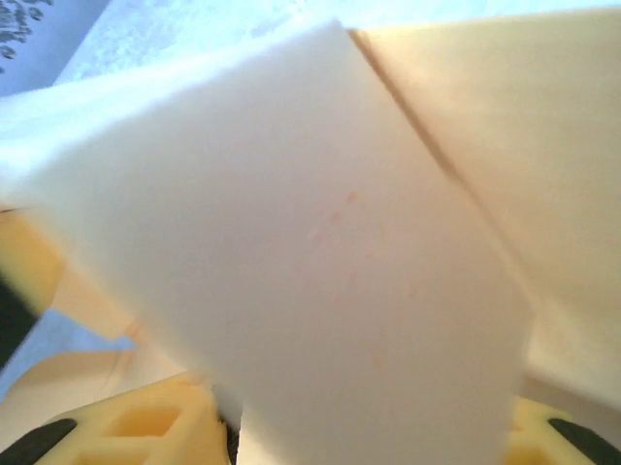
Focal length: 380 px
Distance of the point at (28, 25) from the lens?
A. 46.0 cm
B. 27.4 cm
A
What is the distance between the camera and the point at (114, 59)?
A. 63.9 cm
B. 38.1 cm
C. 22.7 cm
B
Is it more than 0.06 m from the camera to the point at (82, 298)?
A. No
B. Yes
B
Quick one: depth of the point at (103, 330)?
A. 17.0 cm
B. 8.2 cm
A
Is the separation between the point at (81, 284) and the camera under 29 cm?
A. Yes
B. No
A
